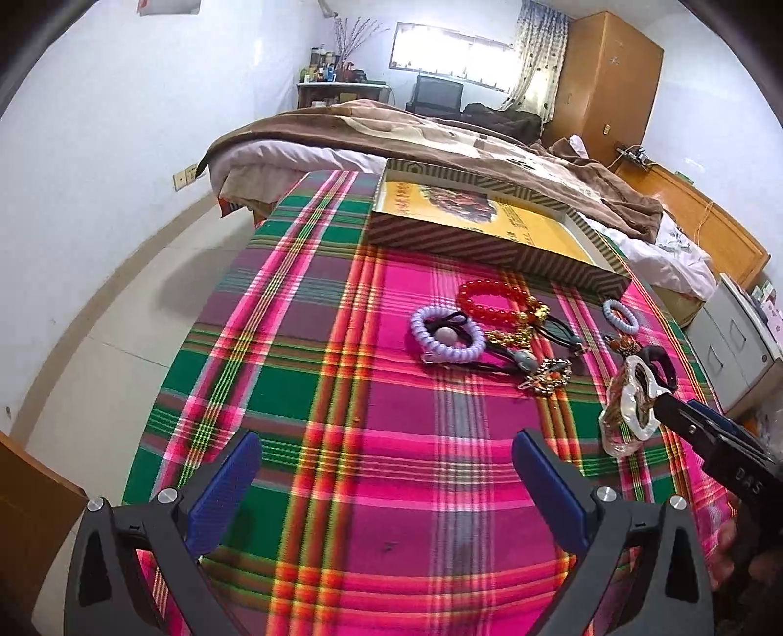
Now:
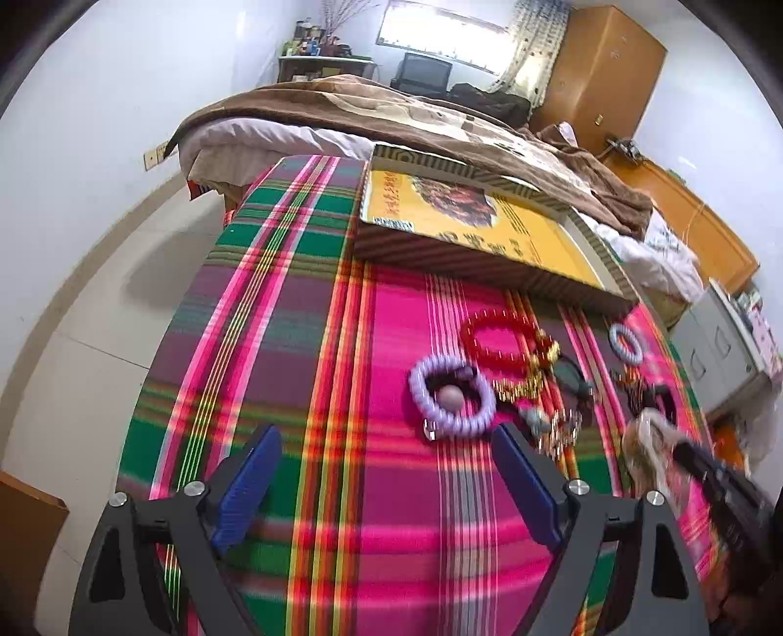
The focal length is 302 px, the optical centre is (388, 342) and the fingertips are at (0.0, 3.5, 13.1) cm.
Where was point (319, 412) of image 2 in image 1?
[336, 344]
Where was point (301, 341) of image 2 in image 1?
[325, 297]
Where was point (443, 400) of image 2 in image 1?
[438, 336]
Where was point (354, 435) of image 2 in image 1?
[364, 359]
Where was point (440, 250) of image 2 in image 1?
[442, 233]
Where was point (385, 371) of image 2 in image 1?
[392, 317]
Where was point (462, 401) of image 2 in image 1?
[455, 338]
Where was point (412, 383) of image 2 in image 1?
[412, 321]
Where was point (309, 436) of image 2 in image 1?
[327, 360]
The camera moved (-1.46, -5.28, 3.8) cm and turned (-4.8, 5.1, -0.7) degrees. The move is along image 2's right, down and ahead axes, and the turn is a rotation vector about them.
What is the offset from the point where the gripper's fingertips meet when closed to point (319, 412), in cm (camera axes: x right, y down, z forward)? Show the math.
In image 1: (336, 344)
Lens distortion: small
With the camera's turn undone = (336, 344) rotated by (4.8, -5.1, 0.7) degrees = (308, 318)
Shift in y = 318 − 412 = -94 px
Pixels from centre = 318 − 342 = -24 px
Depth = (focal length × move down − pixels from centre × move ahead) ÷ shift = (302 × (-5.28) − (-24) × 3.8) ÷ (-94) = (-1594.56 − (-91.2)) ÷ (-94) = -1503.36 ÷ (-94) = 16.0 cm
Right of the camera ≈ -3.8 cm
Down from the camera ≈ 3.9 cm
From the fingertips = (right, down, depth) − fingertips = (-3.8, 3.9, 16.0) − (0.0, 3.5, 13.1) = (-3.8, 0.4, 2.9) cm
Between the fingers? no
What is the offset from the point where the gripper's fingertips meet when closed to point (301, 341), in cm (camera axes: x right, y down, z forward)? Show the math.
In image 1: (325, 297)
Lens distortion: small
With the camera's turn undone = (325, 297) rotated by (4.8, -5.1, 0.7) degrees = (296, 268)
Shift in y = 268 − 341 = -73 px
Pixels from centre = 268 − 342 = -74 px
Depth = (focal length × move down − pixels from centre × move ahead) ÷ shift = (302 × (-5.28) − (-74) × 3.8) ÷ (-73) = (-1594.56 − (-281.2)) ÷ (-73) = -1313.36 ÷ (-73) = 18.0 cm
Right of the camera ≈ -5.3 cm
Down from the camera ≈ 0.0 cm
From the fingertips = (right, down, depth) − fingertips = (-5.3, 0.0, 18.0) − (0.0, 3.5, 13.1) = (-5.3, -3.5, 4.9) cm
Between the fingers? no
